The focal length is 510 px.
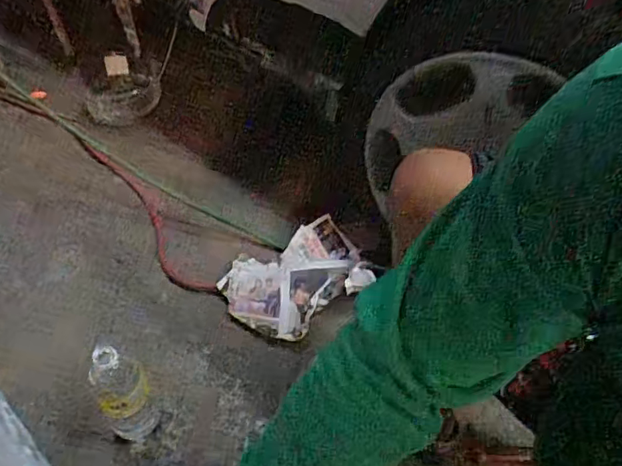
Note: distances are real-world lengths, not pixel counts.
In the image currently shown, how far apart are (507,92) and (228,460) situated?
0.76 metres

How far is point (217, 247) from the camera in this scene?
1.17m

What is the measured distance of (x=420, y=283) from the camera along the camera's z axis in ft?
1.25

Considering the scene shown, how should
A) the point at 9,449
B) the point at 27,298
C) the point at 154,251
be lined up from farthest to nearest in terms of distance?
1. the point at 154,251
2. the point at 27,298
3. the point at 9,449

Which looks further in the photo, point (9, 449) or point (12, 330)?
point (12, 330)

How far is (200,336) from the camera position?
3.447 feet

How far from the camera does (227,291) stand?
42.36 inches

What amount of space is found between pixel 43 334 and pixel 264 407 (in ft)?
1.54

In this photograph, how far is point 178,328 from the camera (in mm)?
1049

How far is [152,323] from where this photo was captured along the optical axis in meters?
1.05

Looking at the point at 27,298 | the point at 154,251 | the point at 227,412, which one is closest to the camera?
the point at 227,412

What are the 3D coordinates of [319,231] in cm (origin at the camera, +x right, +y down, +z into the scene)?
(2.0, -0.4, 114.0)

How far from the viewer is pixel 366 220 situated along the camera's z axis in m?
1.16

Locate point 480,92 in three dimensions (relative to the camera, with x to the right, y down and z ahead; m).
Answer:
(0.262, -0.218, 0.791)

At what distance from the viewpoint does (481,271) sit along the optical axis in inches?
14.83

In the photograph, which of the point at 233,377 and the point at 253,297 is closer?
the point at 233,377

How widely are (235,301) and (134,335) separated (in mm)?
215

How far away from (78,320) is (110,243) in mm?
184

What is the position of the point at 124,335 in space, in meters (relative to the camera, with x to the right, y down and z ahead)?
(-0.377, 0.207, 1.035)

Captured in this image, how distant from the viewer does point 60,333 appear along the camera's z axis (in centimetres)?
102.5

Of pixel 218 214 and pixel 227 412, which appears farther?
pixel 218 214

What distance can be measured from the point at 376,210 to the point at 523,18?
1.745 feet

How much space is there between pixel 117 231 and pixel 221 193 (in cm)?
25.1
